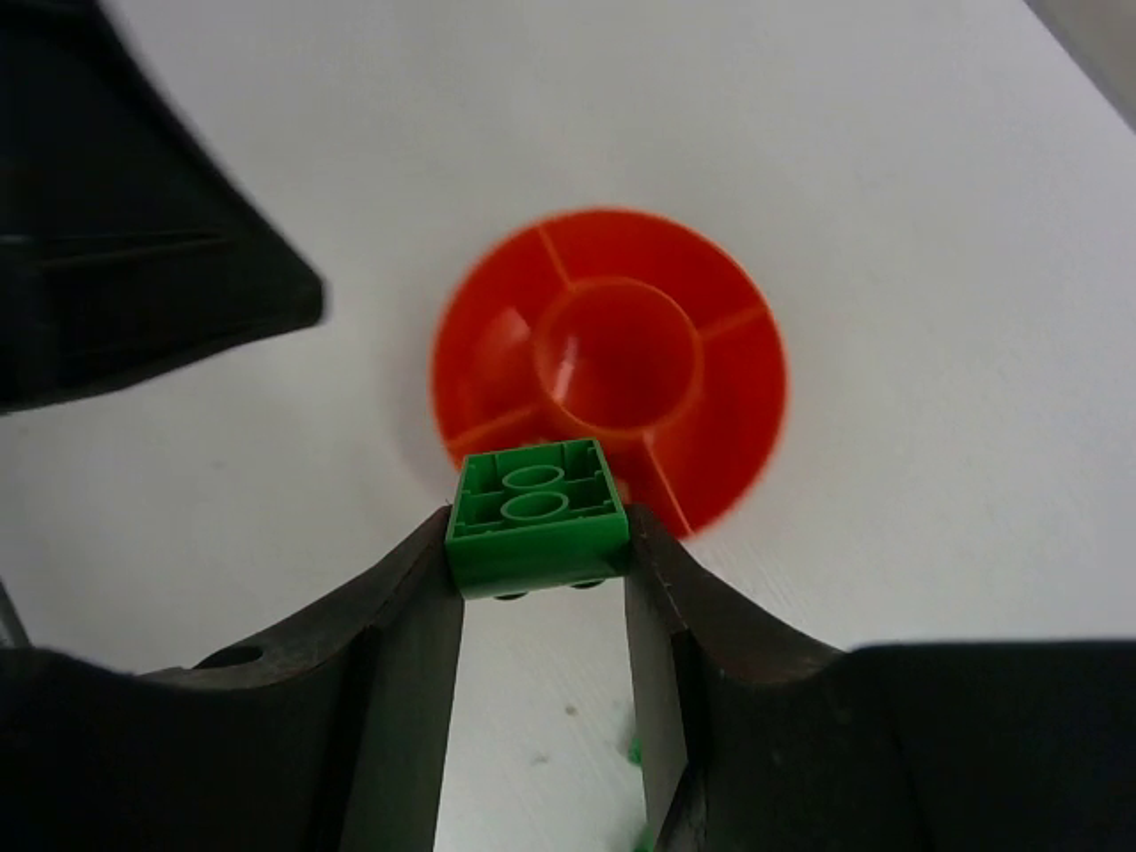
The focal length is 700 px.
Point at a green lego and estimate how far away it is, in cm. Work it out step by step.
Pixel: (538, 522)
Endpoints: (447, 532), (621, 506)
Size in pixels = √((621 - 447)² + (532 - 506)²) = 176 px
True size ≈ 3.2 cm
Depth = focal length · true size / size in pixels = 700 · 3.2 / 176 = 12.7 cm
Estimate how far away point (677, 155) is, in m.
0.418
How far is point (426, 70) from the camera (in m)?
0.420
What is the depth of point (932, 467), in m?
0.386
